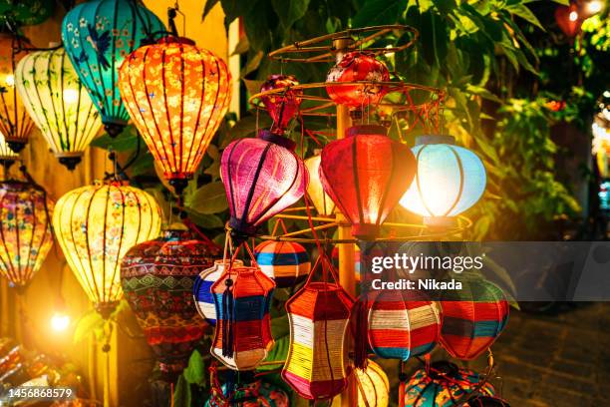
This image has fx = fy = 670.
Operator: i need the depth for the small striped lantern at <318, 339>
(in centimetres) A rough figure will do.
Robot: 129 centimetres
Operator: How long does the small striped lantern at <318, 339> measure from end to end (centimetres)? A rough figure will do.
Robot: 27 centimetres
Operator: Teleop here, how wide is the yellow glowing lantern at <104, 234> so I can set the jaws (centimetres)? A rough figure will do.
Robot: 30 centimetres
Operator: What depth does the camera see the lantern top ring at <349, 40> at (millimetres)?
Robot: 1464 millimetres
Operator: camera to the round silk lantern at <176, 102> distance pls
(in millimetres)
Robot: 1730 millimetres
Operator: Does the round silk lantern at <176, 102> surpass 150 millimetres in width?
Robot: yes
